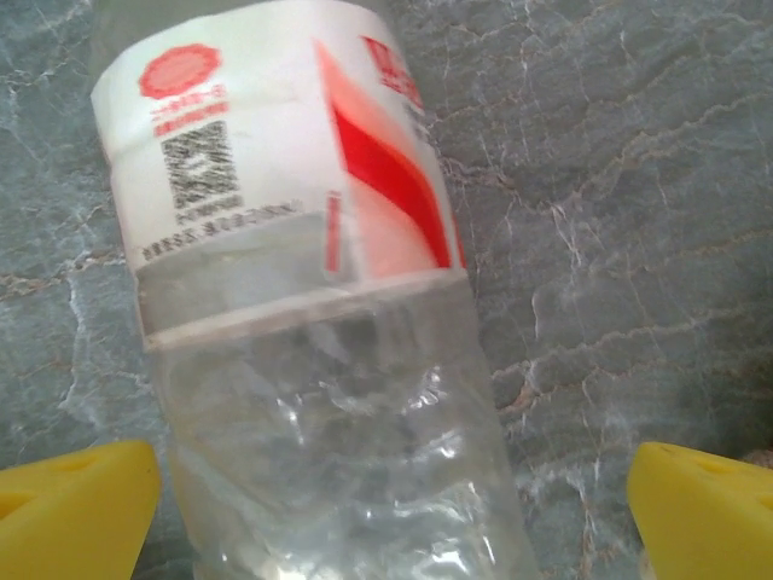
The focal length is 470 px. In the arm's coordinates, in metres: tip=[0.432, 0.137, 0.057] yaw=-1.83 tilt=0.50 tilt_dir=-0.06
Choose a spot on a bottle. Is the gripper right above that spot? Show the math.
Bottle: at (296, 262)
Where the gripper would land: (408, 416)
Gap right in the image ≈ -0.013 m
Gap up in the image ≈ 0.038 m
Image right, in the arm's axes = (cos(yaw), sin(yaw)) = (cos(-1.83), sin(-1.83)) = (-0.256, -0.967)
Image up, in the arm's axes = (-sin(yaw), cos(yaw)) = (0.967, -0.256)
Move = gap right * image right + gap up * image up = -0.013 * (-0.256, -0.967) + 0.038 * (0.967, -0.256) = (0.040, 0.003) m
Target = tip + move = (0.432, 0.137) + (0.040, 0.003) = (0.472, 0.140) m
Distance to move = sqrt(0.040^2 + 0.003^2) = 0.040 m
Lined up (within 0.02 m)? 0.040 >= 0.02, so no
